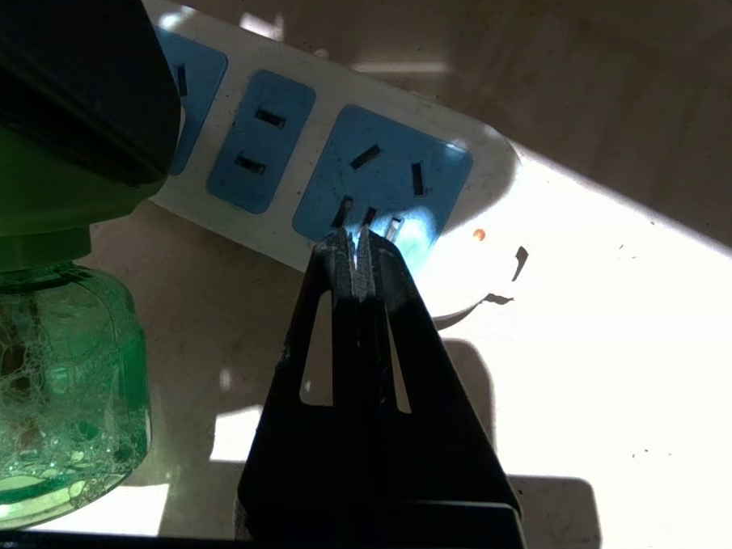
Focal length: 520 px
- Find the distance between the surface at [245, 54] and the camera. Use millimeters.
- About 123 millimeters
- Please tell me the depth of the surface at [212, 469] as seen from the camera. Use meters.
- About 0.118 meters
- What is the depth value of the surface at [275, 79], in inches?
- About 4.8 inches
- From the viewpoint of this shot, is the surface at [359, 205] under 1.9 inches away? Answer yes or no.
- No
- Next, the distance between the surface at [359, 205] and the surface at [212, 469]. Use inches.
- About 2.8 inches
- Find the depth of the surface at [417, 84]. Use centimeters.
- About 13.6 centimeters
